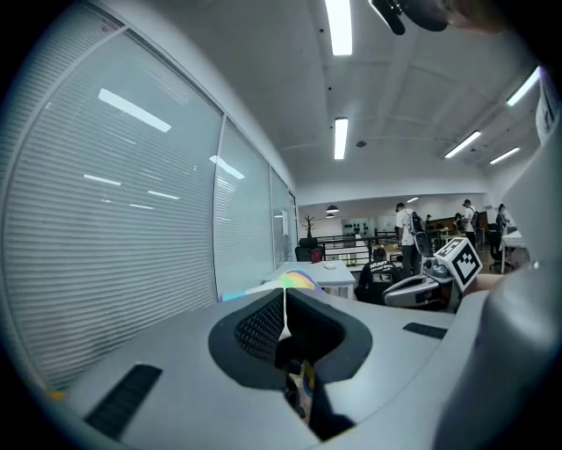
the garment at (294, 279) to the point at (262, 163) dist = 1.80 m
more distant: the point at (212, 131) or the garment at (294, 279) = the point at (212, 131)
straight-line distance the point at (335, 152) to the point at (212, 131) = 2.33 m
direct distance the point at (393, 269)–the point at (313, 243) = 1.28 m
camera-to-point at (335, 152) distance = 2.37 m
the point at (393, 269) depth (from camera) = 1.31 m
